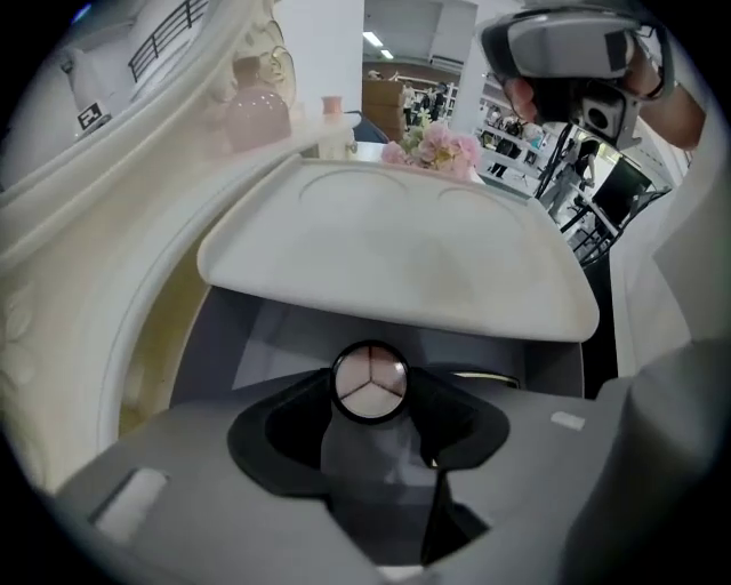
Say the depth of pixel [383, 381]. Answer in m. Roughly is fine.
The depth is 0.09 m.
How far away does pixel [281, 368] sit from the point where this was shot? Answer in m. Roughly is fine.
Roughly 0.11 m from the viewpoint.
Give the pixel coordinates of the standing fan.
I can't tell, because I don't see any standing fan.
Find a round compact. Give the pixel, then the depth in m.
[370, 383], 0.09 m
